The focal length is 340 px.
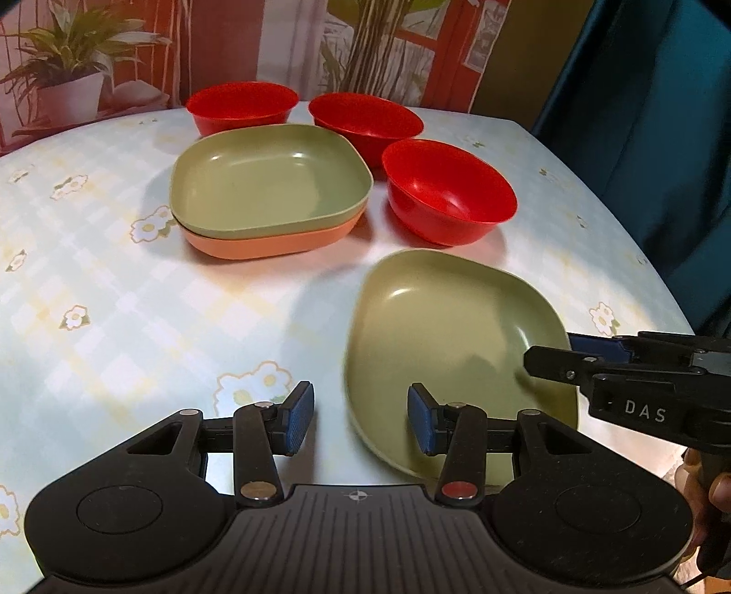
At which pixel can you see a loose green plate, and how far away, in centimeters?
(457, 329), 20.5 centimeters

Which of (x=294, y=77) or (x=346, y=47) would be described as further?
(x=294, y=77)

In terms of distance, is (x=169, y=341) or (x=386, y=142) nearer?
(x=169, y=341)

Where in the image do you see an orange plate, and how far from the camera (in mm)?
[273,244], 210 mm

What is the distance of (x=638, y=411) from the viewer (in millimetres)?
103

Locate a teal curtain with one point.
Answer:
[662,136]

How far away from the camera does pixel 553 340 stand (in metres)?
0.191

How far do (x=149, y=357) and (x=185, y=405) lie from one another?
0.039 meters

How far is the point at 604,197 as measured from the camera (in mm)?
437

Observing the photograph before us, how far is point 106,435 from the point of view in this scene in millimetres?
139

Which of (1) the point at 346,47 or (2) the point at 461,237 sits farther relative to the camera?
(1) the point at 346,47

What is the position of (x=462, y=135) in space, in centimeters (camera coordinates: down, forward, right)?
(-24.7, 43.2, 15.3)

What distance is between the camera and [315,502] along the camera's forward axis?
57 millimetres

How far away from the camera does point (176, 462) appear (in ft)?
0.209

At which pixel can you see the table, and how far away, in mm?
[114, 297], 188 mm

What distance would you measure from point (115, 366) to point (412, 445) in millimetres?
175

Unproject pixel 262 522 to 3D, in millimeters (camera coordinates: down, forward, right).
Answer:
(38, 50, -17)

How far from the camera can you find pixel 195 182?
243 millimetres

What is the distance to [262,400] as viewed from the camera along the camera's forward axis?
0.572ft

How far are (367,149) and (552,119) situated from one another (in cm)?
62.9

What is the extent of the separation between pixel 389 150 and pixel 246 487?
26.7 centimetres
